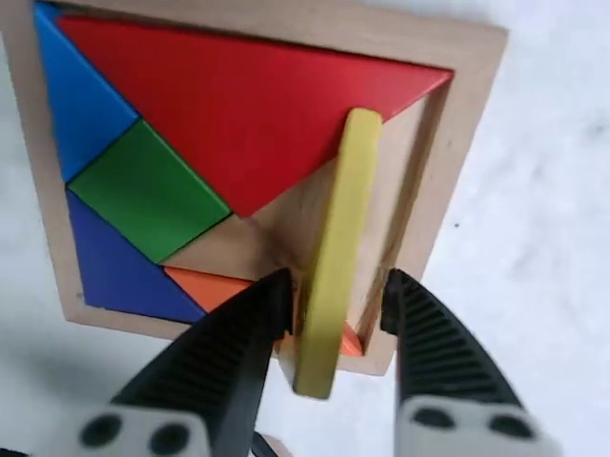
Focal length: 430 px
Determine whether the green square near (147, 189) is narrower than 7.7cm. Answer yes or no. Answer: Yes.
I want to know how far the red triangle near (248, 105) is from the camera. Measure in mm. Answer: Roughly 108mm.
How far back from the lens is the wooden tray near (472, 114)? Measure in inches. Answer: Roughly 4.2in.
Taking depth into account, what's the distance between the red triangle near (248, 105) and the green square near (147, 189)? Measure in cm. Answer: Roughly 3.9cm.
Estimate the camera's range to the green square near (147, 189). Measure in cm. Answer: Roughly 12.2cm.
